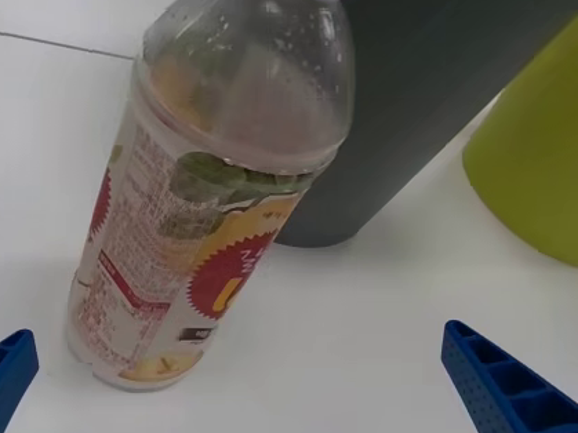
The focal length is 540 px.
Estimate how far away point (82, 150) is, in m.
0.32
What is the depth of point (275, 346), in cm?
27.7
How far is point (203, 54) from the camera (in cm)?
13.6
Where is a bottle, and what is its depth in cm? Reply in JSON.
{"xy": [225, 113], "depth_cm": 13.9}
